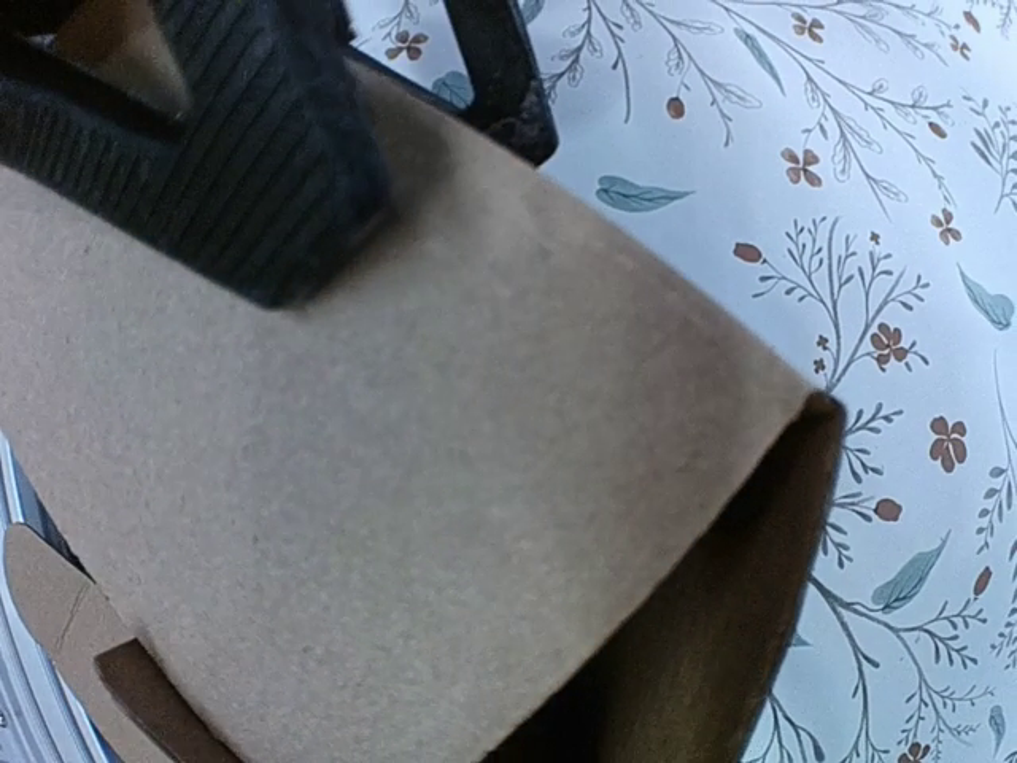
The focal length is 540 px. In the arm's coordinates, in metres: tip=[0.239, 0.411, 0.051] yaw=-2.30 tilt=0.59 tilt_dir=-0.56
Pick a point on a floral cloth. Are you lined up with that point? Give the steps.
Floral cloth: pixel (811, 154)
Going straight down, the gripper lands at: (534, 604)
Error right in the image ≈ 0.089 m
Error up in the image ≈ 0.124 m
Image right, in the arm's axes = (cos(yaw), sin(yaw)) = (cos(-2.30), sin(-2.30)) = (-0.666, -0.746)
Image up, in the arm's axes = (-sin(yaw), cos(yaw)) = (0.746, -0.666)
Move = error right × image right + error up × image up = 0.089 × (-0.666, -0.746) + 0.124 × (0.746, -0.666) = (0.033, -0.149) m
Target = tip + move = (0.239, 0.411) + (0.033, -0.149) = (0.272, 0.262) m
Length of the move = √(0.033² + (-0.149)²) = 0.153 m
Lined up (within 0.02 m)? 0.153 ≥ 0.02, so no
